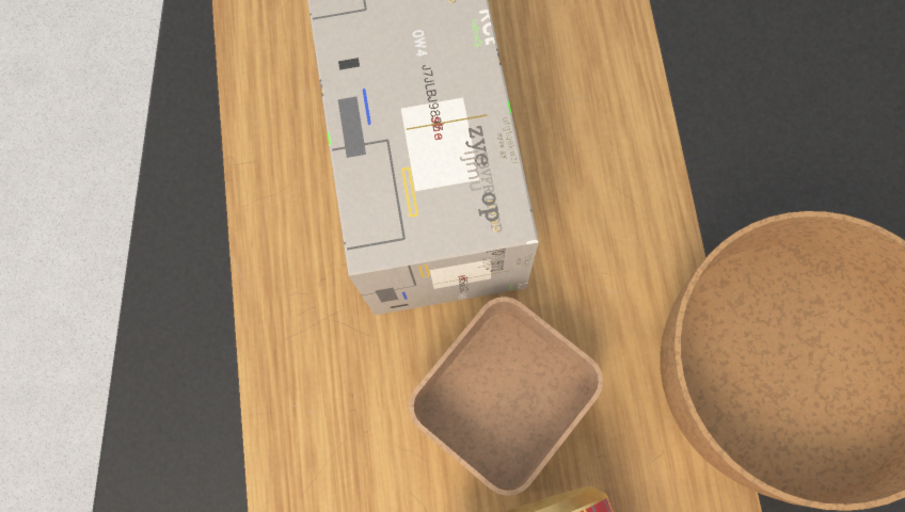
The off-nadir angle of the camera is 14 deg.
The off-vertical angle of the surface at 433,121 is 90 deg.
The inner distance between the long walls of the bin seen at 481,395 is 5.4 cm.
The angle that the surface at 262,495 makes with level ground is 0 deg.
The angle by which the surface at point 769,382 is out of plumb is 90 deg.
